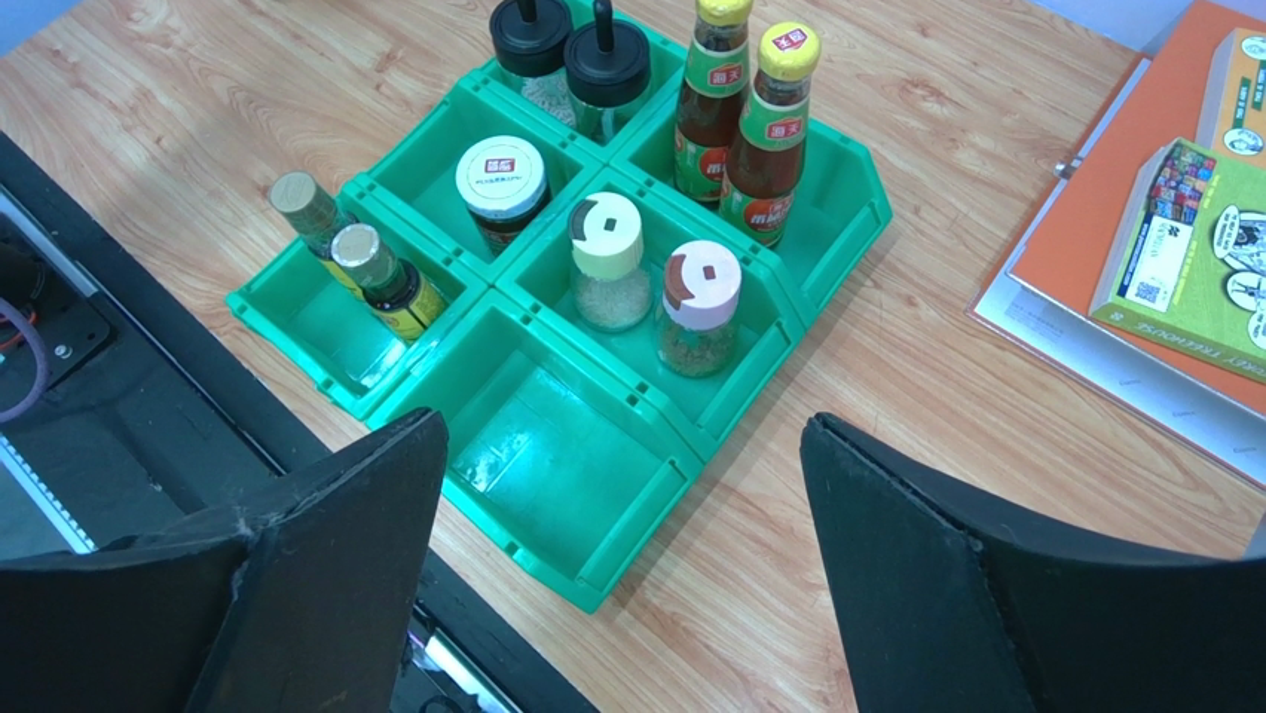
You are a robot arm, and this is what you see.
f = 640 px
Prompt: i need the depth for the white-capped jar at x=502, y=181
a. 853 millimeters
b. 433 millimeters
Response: b

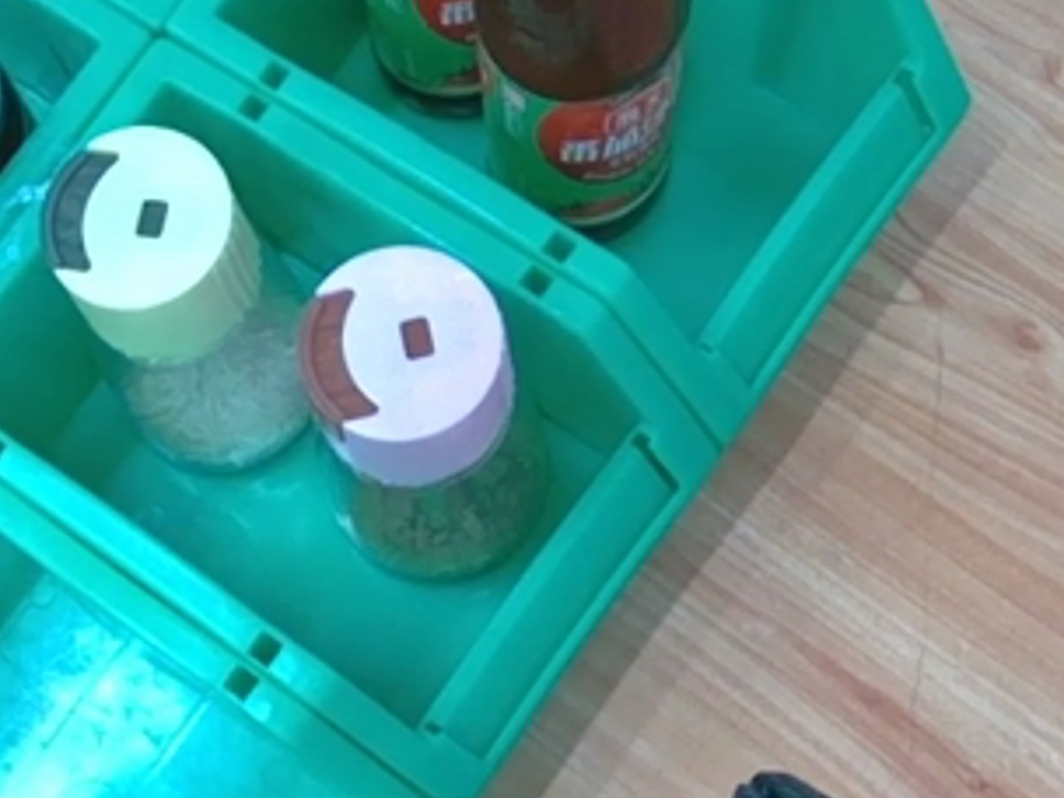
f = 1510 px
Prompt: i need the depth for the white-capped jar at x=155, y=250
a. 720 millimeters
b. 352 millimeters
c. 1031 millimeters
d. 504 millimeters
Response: b

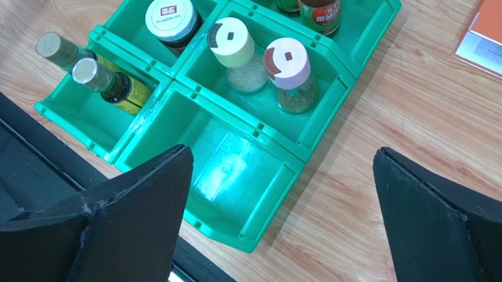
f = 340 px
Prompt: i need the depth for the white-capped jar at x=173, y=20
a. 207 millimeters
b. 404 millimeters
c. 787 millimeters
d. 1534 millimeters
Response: b

